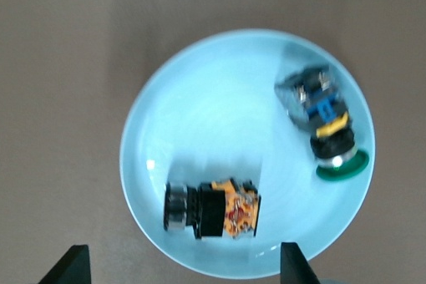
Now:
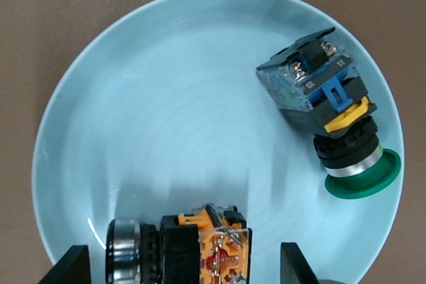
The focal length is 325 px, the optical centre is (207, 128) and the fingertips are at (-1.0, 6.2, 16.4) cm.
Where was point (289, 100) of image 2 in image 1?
[295, 111]
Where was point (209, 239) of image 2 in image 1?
[232, 199]
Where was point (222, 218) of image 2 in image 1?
[241, 187]
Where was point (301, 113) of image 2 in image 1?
[301, 120]
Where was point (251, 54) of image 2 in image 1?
[271, 75]
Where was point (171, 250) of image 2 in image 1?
[206, 205]
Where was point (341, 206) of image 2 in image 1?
[327, 187]
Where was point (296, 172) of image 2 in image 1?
[297, 160]
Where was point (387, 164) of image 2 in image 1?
[359, 159]
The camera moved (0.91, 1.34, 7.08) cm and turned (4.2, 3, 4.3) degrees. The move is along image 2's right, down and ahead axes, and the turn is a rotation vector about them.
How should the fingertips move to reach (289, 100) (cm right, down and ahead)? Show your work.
In image 1: (295, 111)
Lens distortion: small
Corrected for the turn = (295, 111) rotated by (-4.2, -3, -4.3) degrees = (276, 129)
Shift in y = 129 - 100 = 29 px
Pixels from centre = 129 - 128 = 1 px
Depth = (focal length · move down - pixels from centre · move ahead) / shift = (325 · 1.34 - 1 · 7.08) / 29 = (435.5 - 7.08) / 29 = 428.42 / 29 = 14.8 cm
Right of the camera = (x - centre x) · depth / focal length = (289 - 207) · 14.8 / 325 = 3.7 cm
Down from the camera = (y - centre y) · depth / focal length = (100 - 128) · 14.8 / 325 = -1.3 cm
Offset = (right, down, depth) - fingertips = (3.7, -1.3, 14.8) - (-1.0, 6.2, 16.4) = (4.7, -7.5, -1.6) cm
Between the fingers? no
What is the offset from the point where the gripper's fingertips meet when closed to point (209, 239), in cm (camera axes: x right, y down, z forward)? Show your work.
In image 1: (232, 199)
Lens distortion: small
Corrected for the turn = (232, 199) rotated by (-4.2, -3, -4.3) degrees = (221, 223)
Shift in y = 223 - 239 = -16 px
Pixels from centre = 223 - 128 = 95 px
Depth = (focal length · move down - pixels from centre · move ahead) / shift = (325 · 1.34 - 95 · 7.08) / (-16) = (435.5 - 672.6) / (-16) = -237.1 / (-16) = 14.8 cm
Right of the camera = (x - centre x) · depth / focal length = (209 - 207) · 14.8 / 325 = 0.1 cm
Down from the camera = (y - centre y) · depth / focal length = (239 - 128) · 14.8 / 325 = 5.1 cm
Offset = (right, down, depth) - fingertips = (0.1, 5.1, 14.8) - (-1.0, 6.2, 16.4) = (1.1, -1.1, -1.6) cm
Between the fingers? maybe
